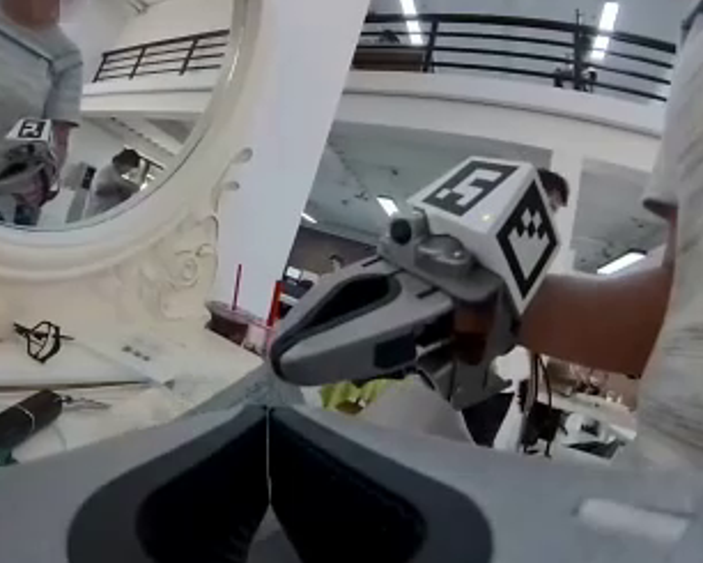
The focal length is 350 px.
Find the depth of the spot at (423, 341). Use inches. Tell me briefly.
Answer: About 8.3 in from the camera.
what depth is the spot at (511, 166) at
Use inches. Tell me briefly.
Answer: It's 8.4 in away.
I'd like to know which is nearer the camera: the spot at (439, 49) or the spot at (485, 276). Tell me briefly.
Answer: The spot at (485, 276), it seems.
